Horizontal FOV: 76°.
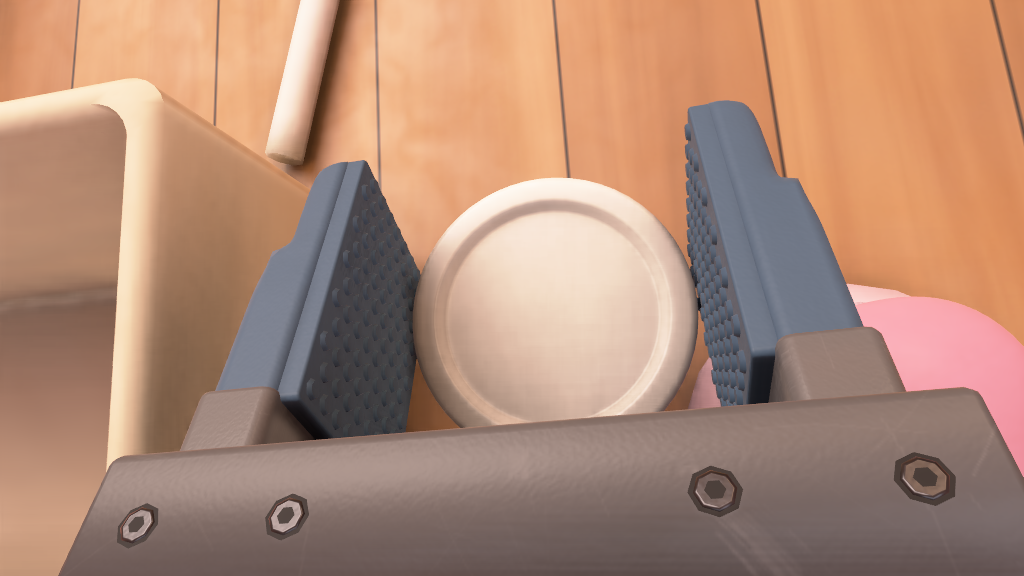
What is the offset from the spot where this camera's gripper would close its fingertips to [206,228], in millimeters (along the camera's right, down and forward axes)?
(-73, 2, 15)

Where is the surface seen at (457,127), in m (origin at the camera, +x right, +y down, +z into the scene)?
(-0.023, -0.067, 0.274)

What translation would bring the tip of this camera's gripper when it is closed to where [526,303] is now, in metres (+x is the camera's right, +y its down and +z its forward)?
(-0.002, 0.019, -0.001)

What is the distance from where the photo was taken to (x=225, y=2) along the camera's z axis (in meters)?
0.312

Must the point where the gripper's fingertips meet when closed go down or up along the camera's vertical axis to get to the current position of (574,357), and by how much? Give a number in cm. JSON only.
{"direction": "down", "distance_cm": 2.9}

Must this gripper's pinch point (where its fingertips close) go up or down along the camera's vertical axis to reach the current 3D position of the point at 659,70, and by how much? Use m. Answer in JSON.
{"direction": "up", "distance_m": 0.071}

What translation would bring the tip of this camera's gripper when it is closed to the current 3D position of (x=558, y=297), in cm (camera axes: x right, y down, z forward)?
(0.4, 1.7, -0.2)

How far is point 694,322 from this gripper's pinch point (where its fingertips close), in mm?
37

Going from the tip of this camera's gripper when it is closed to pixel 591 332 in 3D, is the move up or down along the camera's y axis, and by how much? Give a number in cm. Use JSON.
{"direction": "down", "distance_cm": 2.4}

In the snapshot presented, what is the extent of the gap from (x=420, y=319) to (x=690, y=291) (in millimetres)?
53

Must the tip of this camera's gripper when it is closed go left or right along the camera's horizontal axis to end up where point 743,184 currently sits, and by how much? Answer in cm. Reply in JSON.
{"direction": "right", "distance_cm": 2.8}

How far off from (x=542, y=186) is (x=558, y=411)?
0.045 metres

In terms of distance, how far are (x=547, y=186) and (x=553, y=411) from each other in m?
0.045

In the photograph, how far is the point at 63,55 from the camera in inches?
12.87

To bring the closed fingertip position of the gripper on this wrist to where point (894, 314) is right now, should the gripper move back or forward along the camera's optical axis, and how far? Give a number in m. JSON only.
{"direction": "forward", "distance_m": 0.027}

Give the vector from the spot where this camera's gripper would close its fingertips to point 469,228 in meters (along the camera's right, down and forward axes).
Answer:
(-0.014, 0.003, 0.003)

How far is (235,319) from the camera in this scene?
152 mm

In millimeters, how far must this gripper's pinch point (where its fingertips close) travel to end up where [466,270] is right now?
19

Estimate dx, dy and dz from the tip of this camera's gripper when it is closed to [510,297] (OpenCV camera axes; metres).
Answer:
(-0.006, 0.017, 0.000)

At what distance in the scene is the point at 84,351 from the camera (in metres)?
0.281
